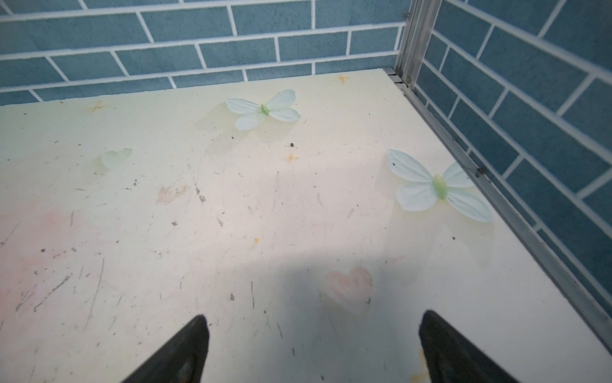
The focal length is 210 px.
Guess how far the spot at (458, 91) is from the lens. Around 319 millimetres
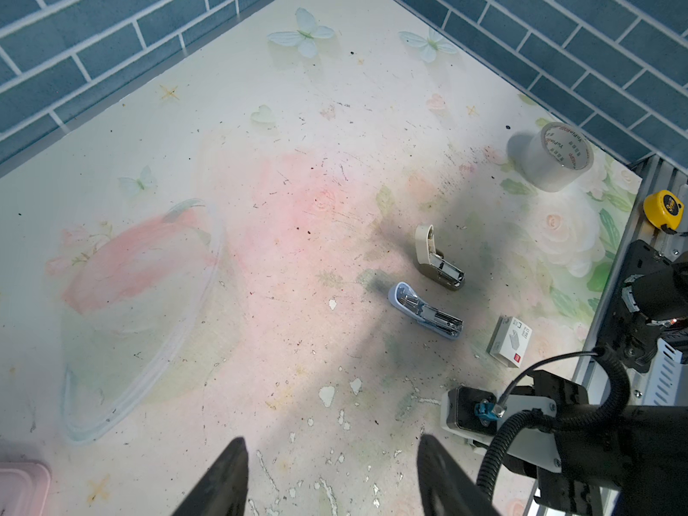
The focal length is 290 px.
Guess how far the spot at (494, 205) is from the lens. Around 469 millimetres
